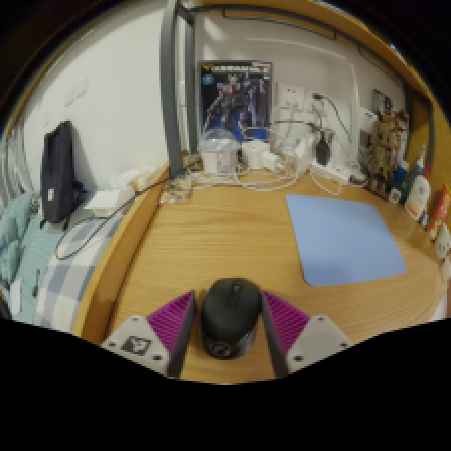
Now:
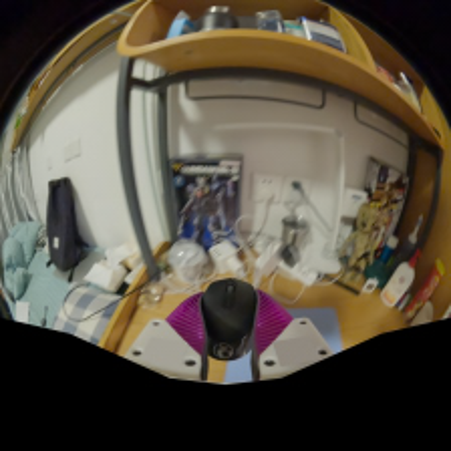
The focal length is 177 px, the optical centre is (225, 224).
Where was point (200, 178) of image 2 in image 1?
[230, 76]
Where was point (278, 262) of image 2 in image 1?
[312, 160]
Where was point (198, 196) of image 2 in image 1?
[228, 92]
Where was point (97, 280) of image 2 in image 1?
[101, 204]
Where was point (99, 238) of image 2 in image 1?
[100, 177]
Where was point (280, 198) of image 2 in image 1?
[303, 106]
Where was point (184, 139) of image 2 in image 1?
[208, 54]
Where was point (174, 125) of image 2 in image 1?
[198, 44]
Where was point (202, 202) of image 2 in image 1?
[232, 98]
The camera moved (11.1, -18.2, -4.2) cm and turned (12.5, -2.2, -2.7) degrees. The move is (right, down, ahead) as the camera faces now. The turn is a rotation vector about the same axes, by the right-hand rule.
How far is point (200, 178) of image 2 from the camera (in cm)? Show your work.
Match in image 1: (230, 76)
Lens distortion: too large to triangulate
Depth by eye: about 44.6 cm
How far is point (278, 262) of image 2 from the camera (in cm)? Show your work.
Match in image 1: (312, 160)
Lens distortion: too large to triangulate
Depth by eye: about 48.9 cm
